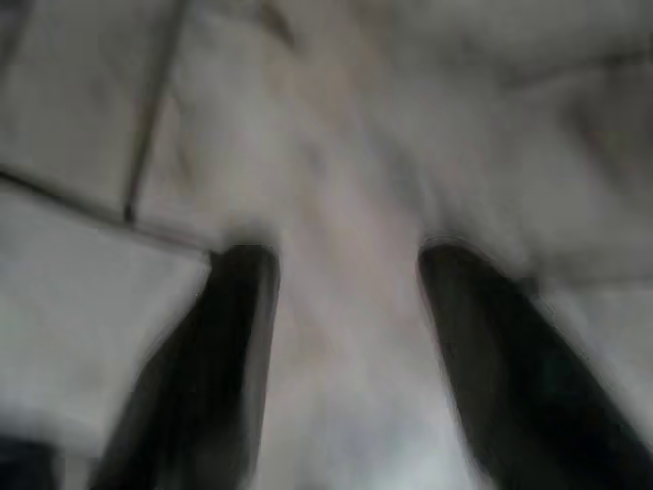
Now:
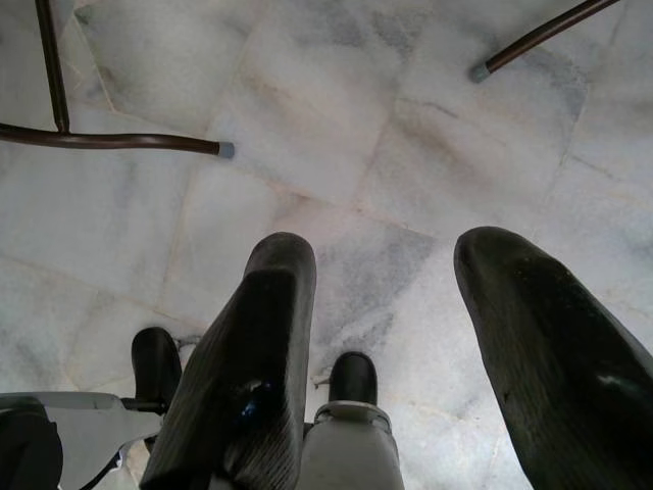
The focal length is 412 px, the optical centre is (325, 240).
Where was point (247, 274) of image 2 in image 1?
on the gripper
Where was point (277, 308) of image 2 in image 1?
on the gripper
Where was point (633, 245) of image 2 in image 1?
out of view
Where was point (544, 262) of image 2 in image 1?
on the gripper
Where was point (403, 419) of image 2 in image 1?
out of view
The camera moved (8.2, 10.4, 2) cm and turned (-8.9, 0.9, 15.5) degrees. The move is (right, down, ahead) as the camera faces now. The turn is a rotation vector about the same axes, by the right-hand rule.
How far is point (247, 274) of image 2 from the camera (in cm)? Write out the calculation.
In image 1: it moves with the camera, so can't triangulate
Depth ≈ 8.0 cm
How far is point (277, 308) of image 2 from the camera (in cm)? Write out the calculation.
In image 1: it moves with the camera, so can't triangulate
Depth ≈ 6.9 cm
